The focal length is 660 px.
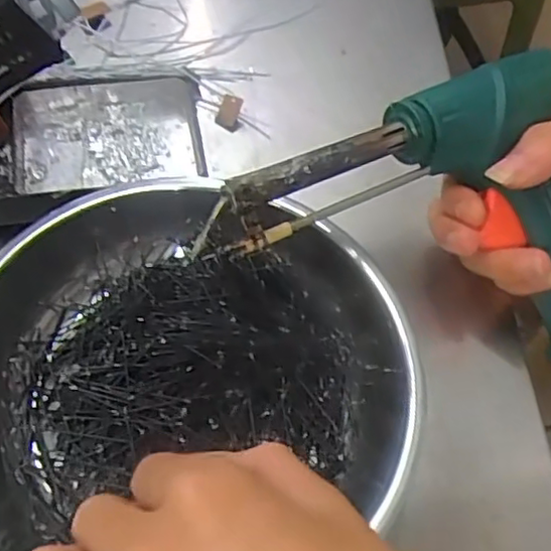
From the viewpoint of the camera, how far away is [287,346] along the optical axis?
0.980 feet

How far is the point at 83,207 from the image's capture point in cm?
30.1

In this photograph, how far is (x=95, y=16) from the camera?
40.7 centimetres

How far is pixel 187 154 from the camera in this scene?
0.356m

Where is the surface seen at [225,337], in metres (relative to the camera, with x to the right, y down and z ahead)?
(-0.022, 0.028, 0.292)

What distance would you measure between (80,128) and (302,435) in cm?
20.2

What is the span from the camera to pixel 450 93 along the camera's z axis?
0.922 ft

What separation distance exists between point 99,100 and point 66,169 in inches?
1.87

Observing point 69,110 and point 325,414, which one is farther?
point 69,110

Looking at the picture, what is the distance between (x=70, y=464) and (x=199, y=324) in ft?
0.258

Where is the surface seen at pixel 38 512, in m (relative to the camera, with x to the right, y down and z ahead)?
(-0.094, 0.094, 0.261)

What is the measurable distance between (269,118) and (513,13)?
78.9 cm

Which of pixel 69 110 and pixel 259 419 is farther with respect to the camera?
pixel 69 110

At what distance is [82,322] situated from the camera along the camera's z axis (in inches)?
11.86

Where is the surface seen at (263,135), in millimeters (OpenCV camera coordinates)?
(-7, -80, 381)

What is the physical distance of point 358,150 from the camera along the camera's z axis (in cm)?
26.9

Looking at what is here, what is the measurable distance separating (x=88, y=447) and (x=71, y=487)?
1.6 cm

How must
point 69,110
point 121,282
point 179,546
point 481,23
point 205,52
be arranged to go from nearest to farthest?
point 179,546, point 121,282, point 69,110, point 205,52, point 481,23

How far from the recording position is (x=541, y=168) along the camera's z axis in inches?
10.81

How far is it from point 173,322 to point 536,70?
19.4 centimetres

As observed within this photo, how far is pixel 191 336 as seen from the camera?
289mm

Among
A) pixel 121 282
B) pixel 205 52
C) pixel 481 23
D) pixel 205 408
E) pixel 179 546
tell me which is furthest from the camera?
pixel 481 23

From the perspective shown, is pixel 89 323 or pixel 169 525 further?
pixel 89 323
